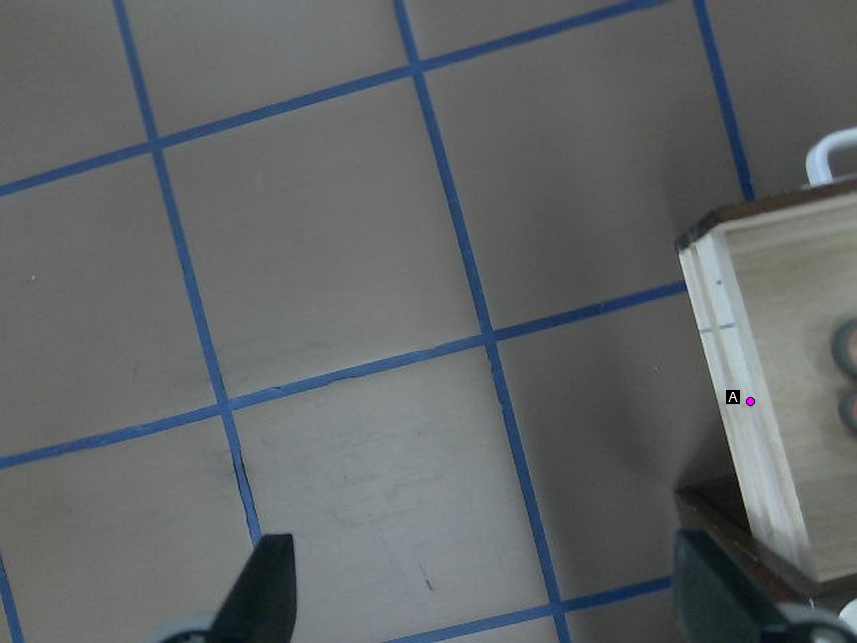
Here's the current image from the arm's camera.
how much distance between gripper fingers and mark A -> ~0.277 m
